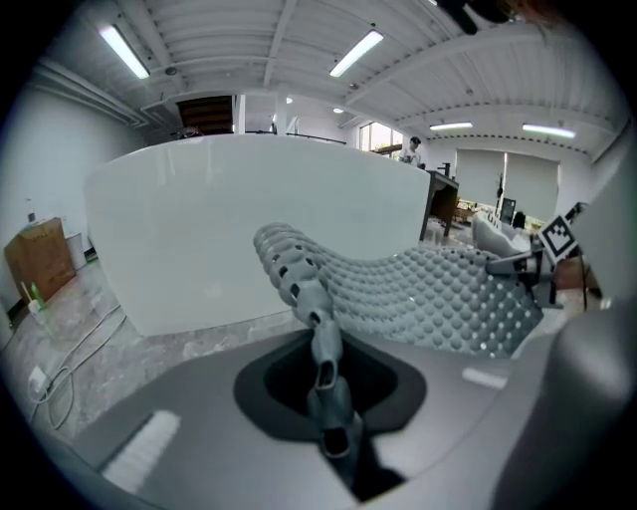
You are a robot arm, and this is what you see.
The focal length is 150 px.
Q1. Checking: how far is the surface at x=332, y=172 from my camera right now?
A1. 41.5 cm from the camera.

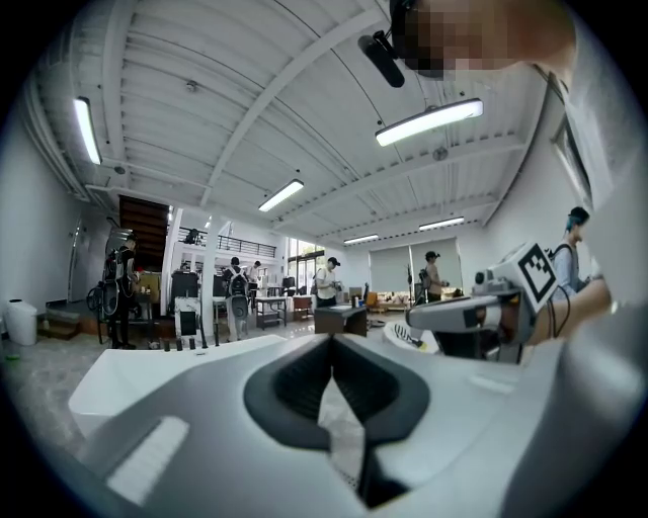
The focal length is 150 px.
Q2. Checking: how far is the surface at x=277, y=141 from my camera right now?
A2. 166.9 cm from the camera.

